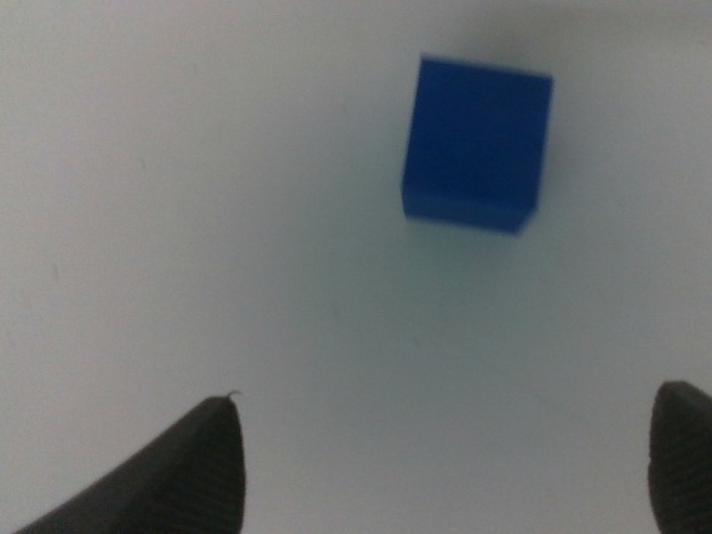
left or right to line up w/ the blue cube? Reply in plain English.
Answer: Relative to my fingers, the blue cube is on my right.
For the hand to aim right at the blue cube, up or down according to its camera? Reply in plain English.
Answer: In the wrist camera image, pointing straight at the blue cube requires the gripper to move up.
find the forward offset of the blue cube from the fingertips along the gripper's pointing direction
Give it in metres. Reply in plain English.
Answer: Along where the gripper points, the separation between its tips and the blue cube is 0.137 m.
